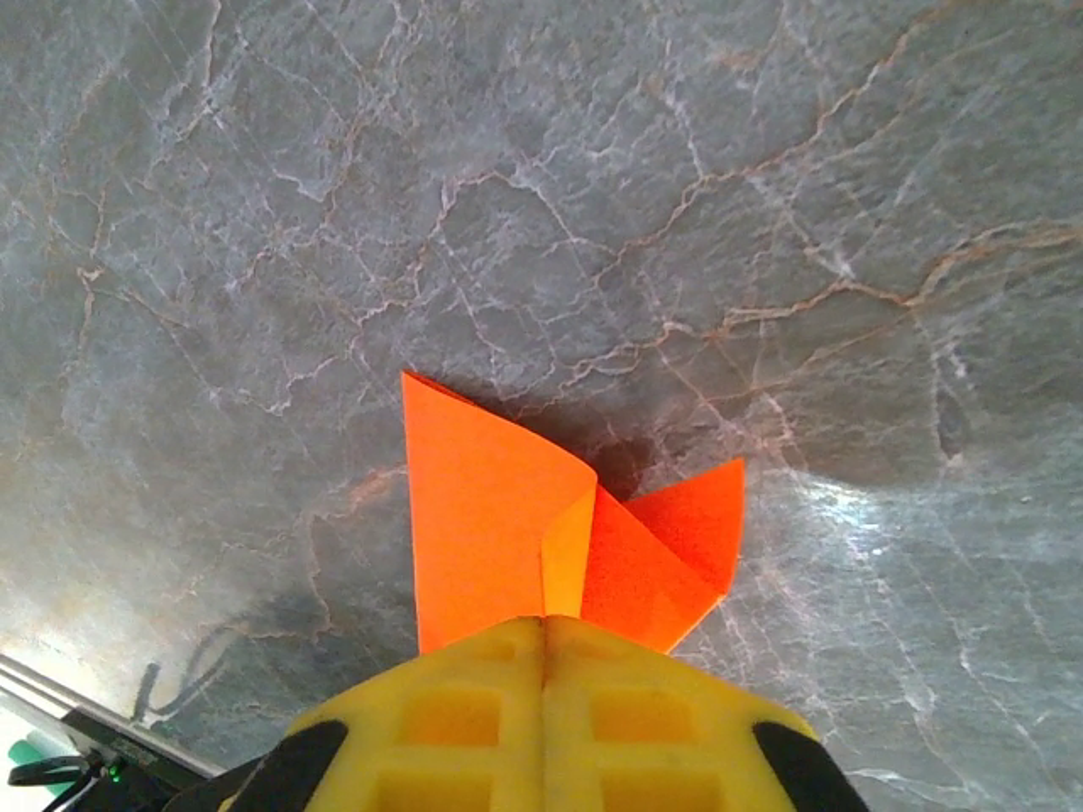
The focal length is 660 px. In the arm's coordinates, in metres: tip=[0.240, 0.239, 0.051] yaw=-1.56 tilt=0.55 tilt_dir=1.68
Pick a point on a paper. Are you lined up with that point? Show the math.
Paper: pixel (520, 533)
Spot straight below the gripper: (647, 522)
Error right in the image: about -0.025 m
Error up in the image: about -0.013 m
Image right, in the arm's axes = (cos(yaw), sin(yaw)) = (cos(-1.56), sin(-1.56)) = (0.011, -1.000)
Image up, in the arm's axes = (-sin(yaw), cos(yaw)) = (1.000, 0.011)
Move = error right * image right + error up * image up = -0.025 * (0.011, -1.000) + (-0.013) * (1.000, 0.011) = (-0.013, 0.025) m
Target = tip + move = (0.240, 0.239) + (-0.013, 0.025) = (0.227, 0.264) m
Length of the move = sqrt((-0.013)^2 + 0.025^2) = 0.028 m
Lined up (within 0.02 m)? 0.028 >= 0.02, so no
